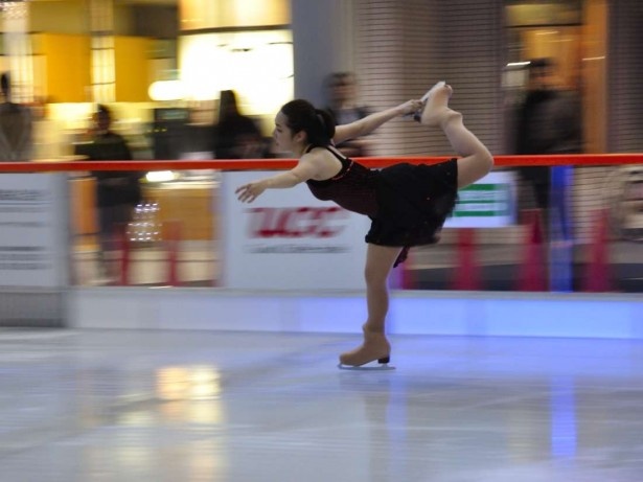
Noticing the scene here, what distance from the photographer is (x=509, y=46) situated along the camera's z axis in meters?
25.6

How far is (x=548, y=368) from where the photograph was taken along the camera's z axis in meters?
13.5

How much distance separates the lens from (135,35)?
28.3 meters

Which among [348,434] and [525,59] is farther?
[525,59]

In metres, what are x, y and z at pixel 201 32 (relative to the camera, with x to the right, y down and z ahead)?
(-1.47, -2.54, 27.14)

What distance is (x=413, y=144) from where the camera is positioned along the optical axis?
24821 millimetres

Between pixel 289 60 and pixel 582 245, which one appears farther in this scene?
pixel 289 60

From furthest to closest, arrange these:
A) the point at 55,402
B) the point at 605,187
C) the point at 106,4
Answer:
the point at 106,4
the point at 605,187
the point at 55,402

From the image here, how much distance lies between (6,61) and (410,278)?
48.9ft

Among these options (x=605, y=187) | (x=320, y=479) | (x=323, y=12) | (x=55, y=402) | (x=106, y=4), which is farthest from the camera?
(x=106, y=4)

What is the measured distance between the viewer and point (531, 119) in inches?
709

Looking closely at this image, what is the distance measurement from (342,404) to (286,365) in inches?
79.3

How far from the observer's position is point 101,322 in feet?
54.9

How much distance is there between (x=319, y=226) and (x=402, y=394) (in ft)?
11.5

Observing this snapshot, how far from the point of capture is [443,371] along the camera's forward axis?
13452 mm

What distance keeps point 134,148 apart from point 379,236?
13351 mm

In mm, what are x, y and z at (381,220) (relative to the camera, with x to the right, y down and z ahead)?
(344, -121, 12814)

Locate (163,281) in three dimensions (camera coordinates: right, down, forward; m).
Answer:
(-1.17, 0.30, 16.45)

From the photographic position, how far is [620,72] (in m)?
27.5

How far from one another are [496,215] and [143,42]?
44.6ft

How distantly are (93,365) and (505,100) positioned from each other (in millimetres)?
11991

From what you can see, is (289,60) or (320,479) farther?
(289,60)

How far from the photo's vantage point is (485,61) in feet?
83.9
